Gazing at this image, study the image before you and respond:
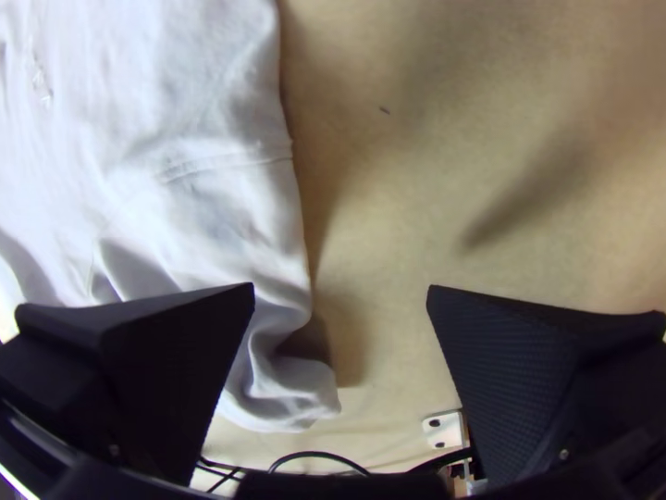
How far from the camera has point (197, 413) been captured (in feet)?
0.250

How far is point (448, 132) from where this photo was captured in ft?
0.328

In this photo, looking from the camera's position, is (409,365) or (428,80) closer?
(428,80)

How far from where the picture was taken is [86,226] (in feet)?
0.485

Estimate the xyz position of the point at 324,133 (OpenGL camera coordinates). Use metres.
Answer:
(-0.003, 0.041, -0.107)

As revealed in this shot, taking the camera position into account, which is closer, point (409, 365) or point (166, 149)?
point (166, 149)

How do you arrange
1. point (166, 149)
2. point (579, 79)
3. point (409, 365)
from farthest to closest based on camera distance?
point (409, 365), point (166, 149), point (579, 79)

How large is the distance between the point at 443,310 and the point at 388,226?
39 millimetres

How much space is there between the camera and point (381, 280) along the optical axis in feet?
0.439

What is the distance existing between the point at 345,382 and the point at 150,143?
0.523 ft

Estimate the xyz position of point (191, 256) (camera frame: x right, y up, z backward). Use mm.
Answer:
(-60, -4, -125)

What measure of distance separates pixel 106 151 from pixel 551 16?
0.201 m

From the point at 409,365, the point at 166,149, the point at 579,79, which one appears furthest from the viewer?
the point at 409,365

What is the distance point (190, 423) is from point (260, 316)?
2.48 inches

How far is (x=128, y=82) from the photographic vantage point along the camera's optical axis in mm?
103

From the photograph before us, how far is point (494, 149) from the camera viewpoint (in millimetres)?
100

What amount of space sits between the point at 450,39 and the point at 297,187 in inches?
3.04

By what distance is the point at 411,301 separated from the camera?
137 millimetres

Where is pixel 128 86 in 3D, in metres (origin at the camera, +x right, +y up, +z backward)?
(-0.091, 0.068, -0.104)

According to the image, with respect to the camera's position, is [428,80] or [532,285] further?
[532,285]

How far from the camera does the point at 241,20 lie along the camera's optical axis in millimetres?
88

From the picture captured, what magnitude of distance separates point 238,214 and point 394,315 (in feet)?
0.268

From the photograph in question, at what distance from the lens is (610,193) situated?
3.85 inches
